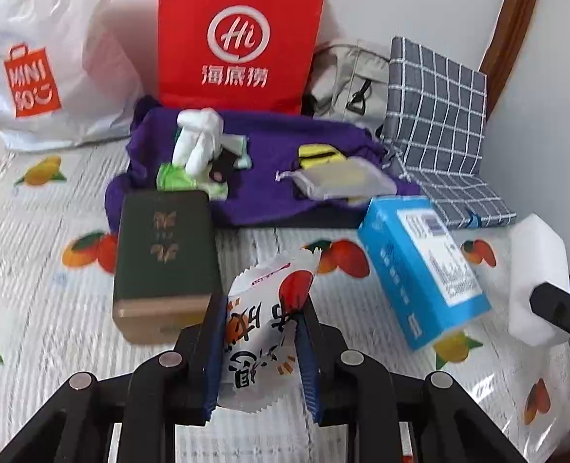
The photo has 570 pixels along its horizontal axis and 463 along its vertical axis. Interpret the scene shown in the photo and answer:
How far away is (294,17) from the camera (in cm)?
33.8

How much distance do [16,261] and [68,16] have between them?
0.919 ft

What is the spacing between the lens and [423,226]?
29.5 cm

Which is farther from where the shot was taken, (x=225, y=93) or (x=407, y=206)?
(x=225, y=93)

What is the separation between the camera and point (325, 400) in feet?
0.227

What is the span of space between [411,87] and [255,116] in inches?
9.67

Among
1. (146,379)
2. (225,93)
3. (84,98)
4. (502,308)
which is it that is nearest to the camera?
(146,379)

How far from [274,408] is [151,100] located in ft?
1.390

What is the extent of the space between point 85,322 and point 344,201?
0.919 ft

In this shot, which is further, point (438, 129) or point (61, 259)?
point (438, 129)

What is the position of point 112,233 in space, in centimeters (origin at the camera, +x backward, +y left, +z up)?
(-27.4, 17.8, -0.2)

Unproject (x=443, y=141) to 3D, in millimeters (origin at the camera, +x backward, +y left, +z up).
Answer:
(-464, -286, 158)

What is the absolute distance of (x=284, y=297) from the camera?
107 millimetres

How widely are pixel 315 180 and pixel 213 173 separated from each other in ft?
0.376

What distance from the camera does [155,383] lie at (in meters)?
0.065

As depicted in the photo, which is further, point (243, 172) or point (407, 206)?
point (243, 172)

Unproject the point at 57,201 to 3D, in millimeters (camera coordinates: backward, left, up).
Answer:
(-282, 271, 35)

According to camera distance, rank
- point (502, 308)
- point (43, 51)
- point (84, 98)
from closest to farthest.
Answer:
point (43, 51) → point (84, 98) → point (502, 308)

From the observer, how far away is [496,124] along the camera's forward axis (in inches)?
22.83

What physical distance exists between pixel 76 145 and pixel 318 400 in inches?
17.37

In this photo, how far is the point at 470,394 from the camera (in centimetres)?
23.4

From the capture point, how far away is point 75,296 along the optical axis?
22.1 centimetres

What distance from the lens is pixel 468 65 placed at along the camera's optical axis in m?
0.543
